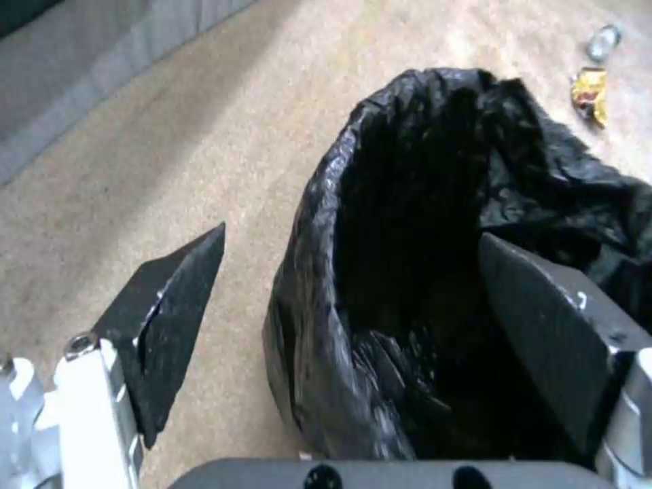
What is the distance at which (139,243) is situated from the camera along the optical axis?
1.370ft

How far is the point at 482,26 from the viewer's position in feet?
2.890

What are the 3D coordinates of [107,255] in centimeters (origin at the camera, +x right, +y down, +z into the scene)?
(-26.9, 1.1, 40.1)

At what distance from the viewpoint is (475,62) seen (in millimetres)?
798

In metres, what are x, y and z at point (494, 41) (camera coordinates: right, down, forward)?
(0.444, -0.401, 0.869)

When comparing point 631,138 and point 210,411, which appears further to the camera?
point 631,138

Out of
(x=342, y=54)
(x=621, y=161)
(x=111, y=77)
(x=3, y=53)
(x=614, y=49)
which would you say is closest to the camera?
(x=3, y=53)

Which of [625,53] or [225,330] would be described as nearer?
[225,330]

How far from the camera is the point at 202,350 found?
389mm

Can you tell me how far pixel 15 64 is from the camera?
0.355 meters

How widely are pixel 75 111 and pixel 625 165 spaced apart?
3.640 ft

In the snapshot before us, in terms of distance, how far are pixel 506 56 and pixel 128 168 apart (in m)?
0.887

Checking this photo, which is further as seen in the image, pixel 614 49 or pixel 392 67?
pixel 614 49

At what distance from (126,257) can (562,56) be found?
1133mm

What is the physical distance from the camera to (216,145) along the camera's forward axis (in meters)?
0.512

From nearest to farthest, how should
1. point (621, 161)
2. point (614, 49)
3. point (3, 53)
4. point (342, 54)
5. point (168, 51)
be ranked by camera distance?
point (3, 53), point (168, 51), point (342, 54), point (621, 161), point (614, 49)

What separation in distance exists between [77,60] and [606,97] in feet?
3.903

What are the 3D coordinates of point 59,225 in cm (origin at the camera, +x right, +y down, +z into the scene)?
(-32.8, -1.6, 39.9)

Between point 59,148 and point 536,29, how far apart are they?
116.2cm

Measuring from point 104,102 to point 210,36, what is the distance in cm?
21.1

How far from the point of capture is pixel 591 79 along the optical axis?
2.878 feet

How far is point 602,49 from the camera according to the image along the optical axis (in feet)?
3.048

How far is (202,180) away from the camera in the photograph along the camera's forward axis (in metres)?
0.479
